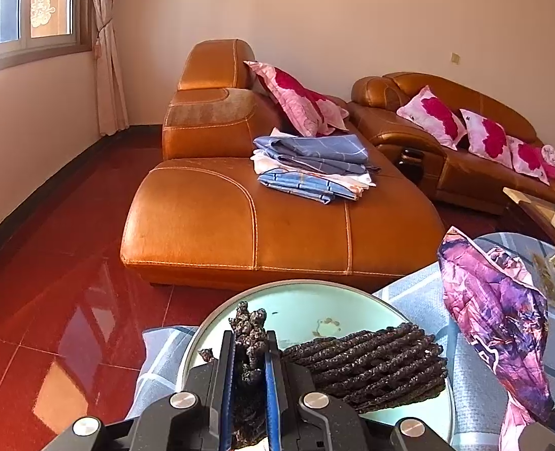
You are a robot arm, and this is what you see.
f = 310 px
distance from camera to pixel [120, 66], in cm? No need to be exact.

Close to 201 centimeters.

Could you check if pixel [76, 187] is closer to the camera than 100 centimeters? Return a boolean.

False

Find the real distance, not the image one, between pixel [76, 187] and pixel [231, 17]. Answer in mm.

Roughly 1697 millimeters in a straight line.

